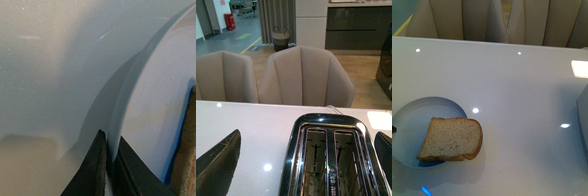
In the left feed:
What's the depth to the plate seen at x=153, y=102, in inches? 4.8 inches.
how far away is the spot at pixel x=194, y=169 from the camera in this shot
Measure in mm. 125 millimeters.
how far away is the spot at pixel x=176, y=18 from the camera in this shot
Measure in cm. 8.2 centimeters.
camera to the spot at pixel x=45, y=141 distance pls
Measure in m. 0.118 meters.
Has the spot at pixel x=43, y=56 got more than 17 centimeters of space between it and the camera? No.
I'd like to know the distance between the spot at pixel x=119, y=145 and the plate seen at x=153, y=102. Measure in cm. 5.4 centimeters.
